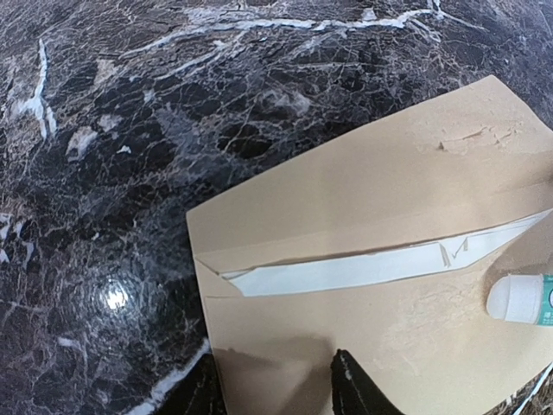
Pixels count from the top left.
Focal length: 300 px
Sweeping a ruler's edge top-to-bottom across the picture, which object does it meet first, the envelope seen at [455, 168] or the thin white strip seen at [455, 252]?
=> the envelope
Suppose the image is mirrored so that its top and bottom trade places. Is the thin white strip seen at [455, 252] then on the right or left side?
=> right
